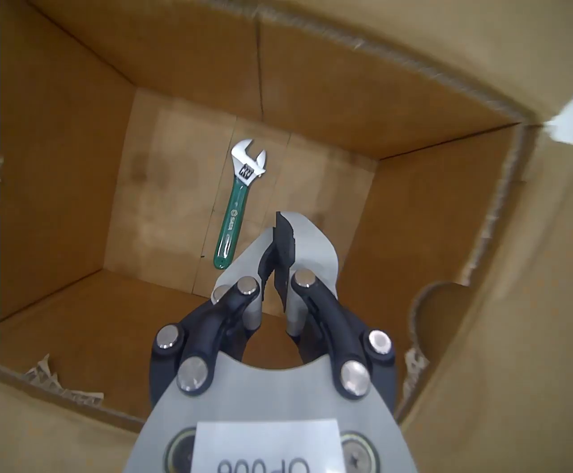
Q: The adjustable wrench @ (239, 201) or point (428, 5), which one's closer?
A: point (428, 5)
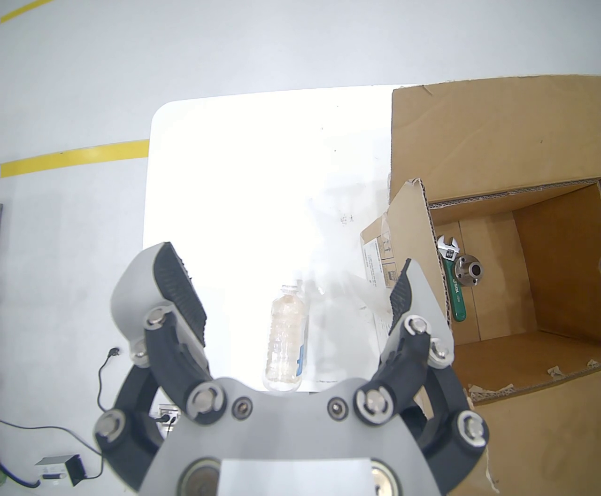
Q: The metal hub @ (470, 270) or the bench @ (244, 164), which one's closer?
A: the metal hub
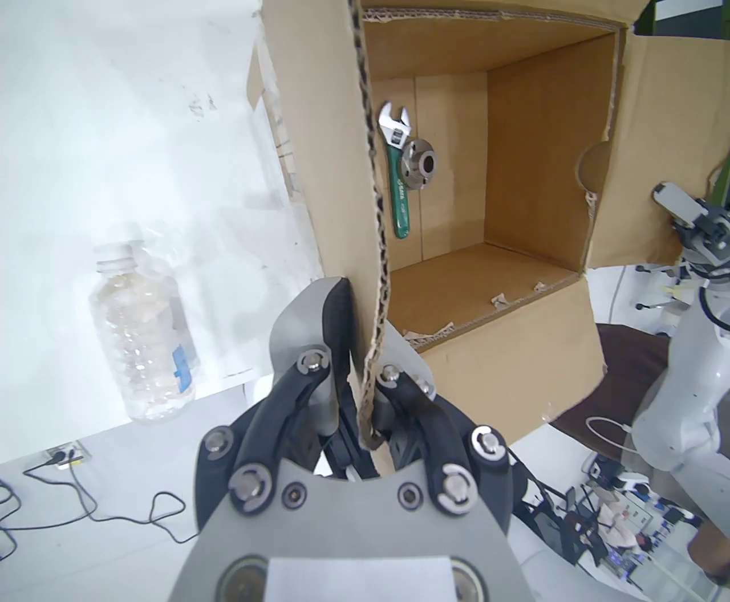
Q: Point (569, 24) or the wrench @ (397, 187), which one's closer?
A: point (569, 24)
